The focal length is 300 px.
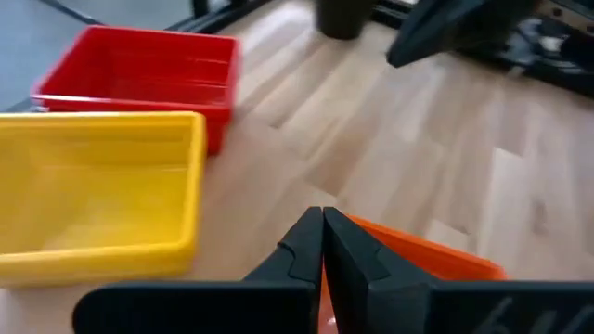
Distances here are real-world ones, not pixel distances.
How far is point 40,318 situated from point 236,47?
0.28 meters

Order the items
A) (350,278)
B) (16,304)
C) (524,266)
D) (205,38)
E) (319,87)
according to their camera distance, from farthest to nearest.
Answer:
(319,87), (205,38), (524,266), (16,304), (350,278)

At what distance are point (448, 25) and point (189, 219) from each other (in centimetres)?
20.0

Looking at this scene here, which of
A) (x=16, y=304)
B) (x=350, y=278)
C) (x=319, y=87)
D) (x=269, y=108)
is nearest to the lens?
(x=350, y=278)

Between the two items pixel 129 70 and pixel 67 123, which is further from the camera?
pixel 129 70

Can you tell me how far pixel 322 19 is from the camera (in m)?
0.47

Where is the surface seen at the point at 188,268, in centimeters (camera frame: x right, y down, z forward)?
(-8.6, 7.7, 23.3)

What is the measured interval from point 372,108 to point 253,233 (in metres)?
0.23

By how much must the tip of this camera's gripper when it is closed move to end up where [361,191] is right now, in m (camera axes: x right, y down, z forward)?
(0.052, 0.003, 0.188)

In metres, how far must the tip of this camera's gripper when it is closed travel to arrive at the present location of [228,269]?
0.15

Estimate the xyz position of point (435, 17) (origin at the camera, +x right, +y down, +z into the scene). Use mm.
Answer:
(80, -90, 175)

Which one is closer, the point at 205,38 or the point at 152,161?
the point at 152,161

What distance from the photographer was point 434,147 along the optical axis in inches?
13.74

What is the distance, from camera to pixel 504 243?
0.909 ft

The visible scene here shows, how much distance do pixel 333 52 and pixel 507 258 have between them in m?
0.35

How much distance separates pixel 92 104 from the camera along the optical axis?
0.816ft

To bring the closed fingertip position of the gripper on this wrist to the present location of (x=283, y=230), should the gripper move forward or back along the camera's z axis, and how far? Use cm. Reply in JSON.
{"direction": "forward", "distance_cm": 15.3}

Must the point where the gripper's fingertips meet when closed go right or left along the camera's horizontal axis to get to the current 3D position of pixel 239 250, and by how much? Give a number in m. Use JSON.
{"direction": "left", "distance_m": 0.059}

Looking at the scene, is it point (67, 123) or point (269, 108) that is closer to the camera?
point (67, 123)

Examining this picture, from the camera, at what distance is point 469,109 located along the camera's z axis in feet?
1.32

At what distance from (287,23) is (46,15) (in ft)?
8.37

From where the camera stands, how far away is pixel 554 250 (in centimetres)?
27.8

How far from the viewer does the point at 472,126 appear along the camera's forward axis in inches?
15.00

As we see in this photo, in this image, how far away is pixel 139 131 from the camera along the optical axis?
247mm

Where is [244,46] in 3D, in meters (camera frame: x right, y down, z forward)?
(-0.080, -0.182, 0.443)

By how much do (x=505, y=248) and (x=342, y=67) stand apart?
302 mm

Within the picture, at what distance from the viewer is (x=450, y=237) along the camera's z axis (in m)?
0.28
